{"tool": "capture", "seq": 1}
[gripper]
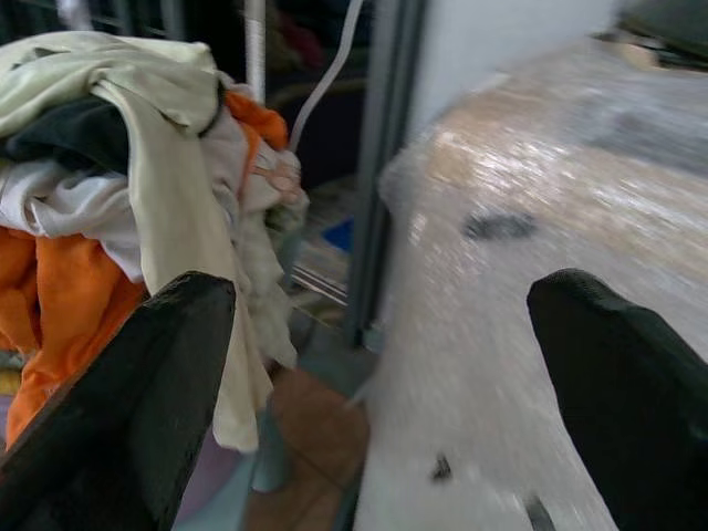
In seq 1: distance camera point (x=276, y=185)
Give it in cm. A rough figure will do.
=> 47 cm
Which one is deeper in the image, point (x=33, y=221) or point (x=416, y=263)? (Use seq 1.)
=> Point (x=416, y=263)
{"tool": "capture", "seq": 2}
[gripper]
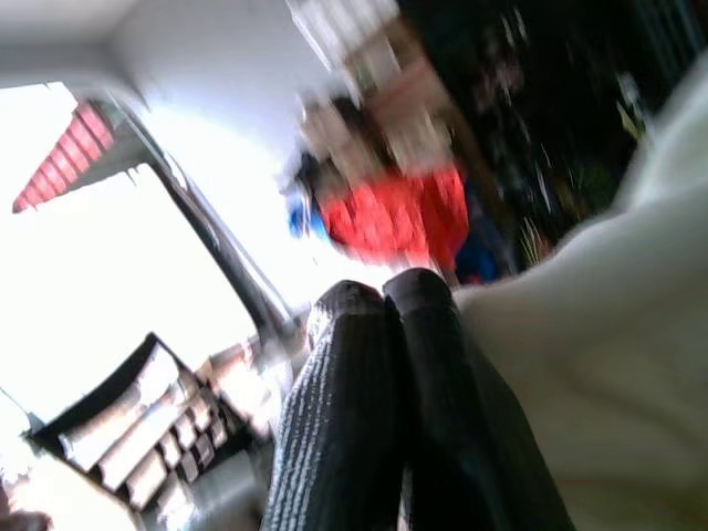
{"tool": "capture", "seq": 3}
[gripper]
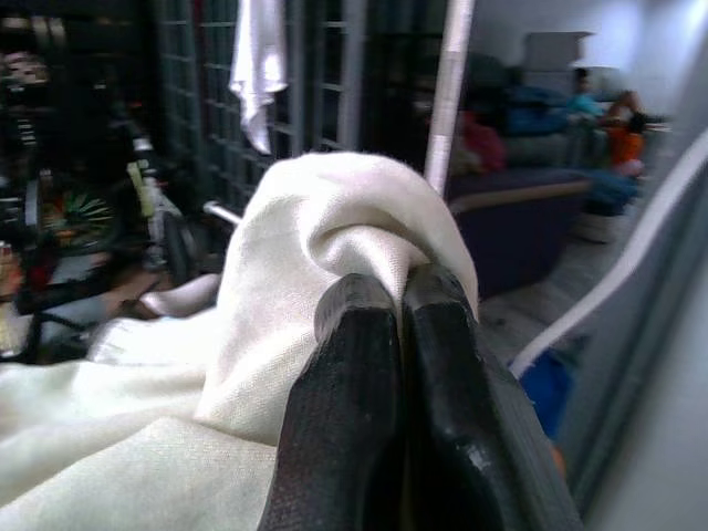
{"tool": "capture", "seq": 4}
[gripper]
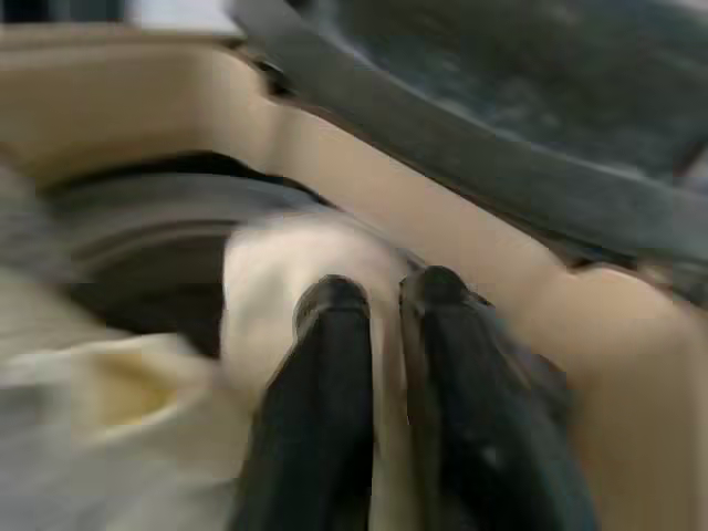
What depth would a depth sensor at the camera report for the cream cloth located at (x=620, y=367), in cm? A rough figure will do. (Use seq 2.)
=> 9 cm
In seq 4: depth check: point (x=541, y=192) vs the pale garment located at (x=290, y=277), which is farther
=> Point (x=541, y=192)
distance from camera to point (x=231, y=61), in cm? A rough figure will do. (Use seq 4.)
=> 40 cm
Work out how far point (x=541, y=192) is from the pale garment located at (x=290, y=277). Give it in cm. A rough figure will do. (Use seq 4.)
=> 27 cm
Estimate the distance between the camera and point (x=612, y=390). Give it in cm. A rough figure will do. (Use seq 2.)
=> 9 cm
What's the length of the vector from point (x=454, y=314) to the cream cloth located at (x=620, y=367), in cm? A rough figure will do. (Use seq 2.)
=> 4 cm
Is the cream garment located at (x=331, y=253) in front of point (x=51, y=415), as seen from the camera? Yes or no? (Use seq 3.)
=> Yes
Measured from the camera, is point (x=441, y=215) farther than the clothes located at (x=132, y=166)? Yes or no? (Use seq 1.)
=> Yes
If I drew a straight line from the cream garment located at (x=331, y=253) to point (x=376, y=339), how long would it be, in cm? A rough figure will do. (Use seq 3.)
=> 3 cm
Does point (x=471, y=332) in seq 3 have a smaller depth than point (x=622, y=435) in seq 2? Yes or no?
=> Yes
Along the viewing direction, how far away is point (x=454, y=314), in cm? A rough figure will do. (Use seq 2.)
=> 7 cm
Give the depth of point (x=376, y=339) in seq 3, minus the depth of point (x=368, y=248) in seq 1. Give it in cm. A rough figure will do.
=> -101 cm
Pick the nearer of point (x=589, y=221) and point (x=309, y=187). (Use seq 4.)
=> Point (x=589, y=221)
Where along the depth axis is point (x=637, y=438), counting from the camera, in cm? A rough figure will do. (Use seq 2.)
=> 9 cm
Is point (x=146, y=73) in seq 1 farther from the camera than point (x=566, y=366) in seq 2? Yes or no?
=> Yes
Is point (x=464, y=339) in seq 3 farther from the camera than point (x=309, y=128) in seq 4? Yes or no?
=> No
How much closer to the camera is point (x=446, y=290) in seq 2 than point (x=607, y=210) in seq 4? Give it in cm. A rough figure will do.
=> 22 cm
